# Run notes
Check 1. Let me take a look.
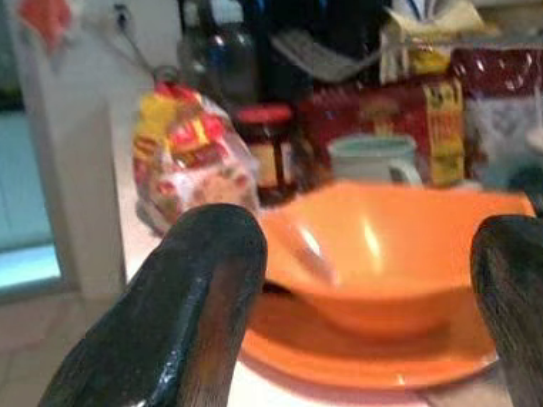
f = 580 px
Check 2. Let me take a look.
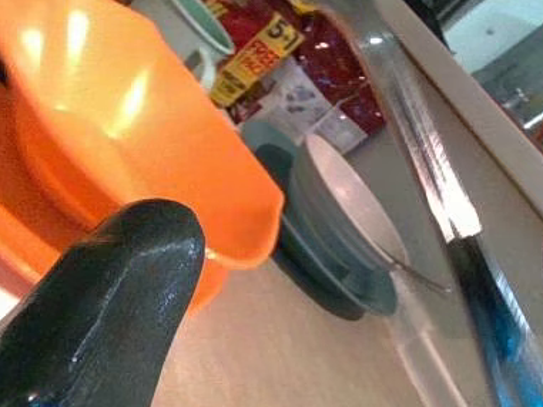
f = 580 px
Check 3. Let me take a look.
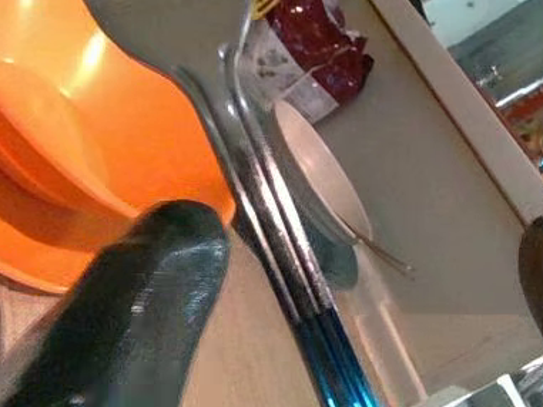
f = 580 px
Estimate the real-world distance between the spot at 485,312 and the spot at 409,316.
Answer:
0.075 meters.
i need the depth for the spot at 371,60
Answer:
0.687 meters.
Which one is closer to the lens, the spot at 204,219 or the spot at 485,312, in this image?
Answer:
The spot at 204,219.
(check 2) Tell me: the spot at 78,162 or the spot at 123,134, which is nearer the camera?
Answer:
The spot at 78,162.
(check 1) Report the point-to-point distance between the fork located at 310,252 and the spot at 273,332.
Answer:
0.065 meters.
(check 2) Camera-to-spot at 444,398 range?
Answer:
0.547 meters.
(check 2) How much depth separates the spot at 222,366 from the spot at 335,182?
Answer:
0.271 meters.
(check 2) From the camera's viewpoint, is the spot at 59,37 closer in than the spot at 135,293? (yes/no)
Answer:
No.
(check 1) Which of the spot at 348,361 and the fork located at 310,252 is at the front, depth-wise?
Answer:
The spot at 348,361.
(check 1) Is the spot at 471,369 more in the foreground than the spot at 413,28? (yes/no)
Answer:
Yes.
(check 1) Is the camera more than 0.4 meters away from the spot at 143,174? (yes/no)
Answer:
Yes.
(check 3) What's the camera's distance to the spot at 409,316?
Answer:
0.575 meters.
